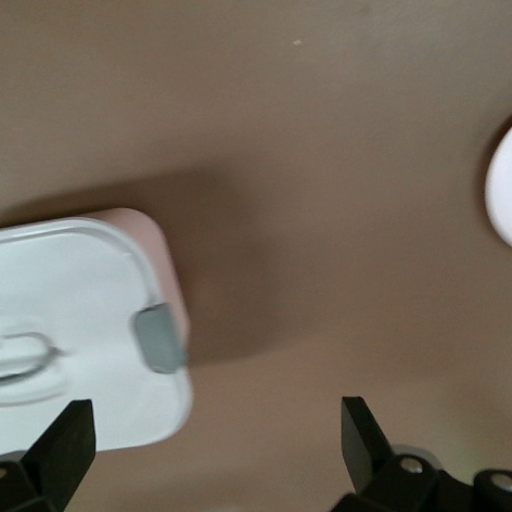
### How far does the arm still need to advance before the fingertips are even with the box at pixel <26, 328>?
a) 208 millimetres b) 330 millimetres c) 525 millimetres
a

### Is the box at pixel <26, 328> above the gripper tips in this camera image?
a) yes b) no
a

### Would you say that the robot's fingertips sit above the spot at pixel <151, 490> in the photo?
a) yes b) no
a

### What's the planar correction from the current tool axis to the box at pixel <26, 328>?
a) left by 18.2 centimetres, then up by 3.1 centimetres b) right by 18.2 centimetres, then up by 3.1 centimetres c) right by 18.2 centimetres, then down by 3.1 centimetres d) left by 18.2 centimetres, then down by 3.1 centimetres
d

